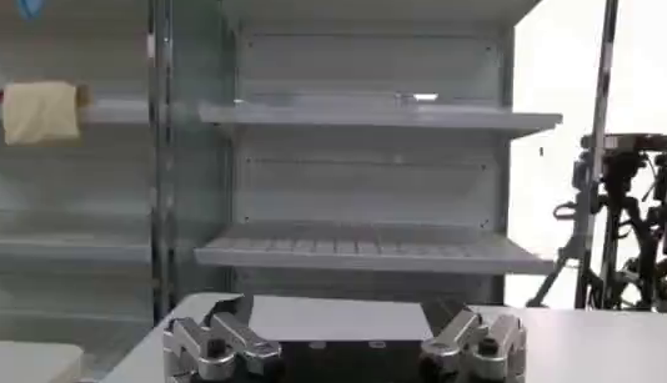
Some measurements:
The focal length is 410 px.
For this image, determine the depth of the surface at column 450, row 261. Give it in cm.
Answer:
103.3 cm
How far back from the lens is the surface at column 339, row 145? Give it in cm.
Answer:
136.6 cm
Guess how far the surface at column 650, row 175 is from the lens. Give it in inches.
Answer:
46.8 in
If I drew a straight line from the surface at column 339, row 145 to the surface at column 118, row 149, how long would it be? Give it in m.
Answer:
0.745 m
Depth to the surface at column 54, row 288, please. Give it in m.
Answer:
1.348 m
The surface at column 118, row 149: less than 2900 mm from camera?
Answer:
yes
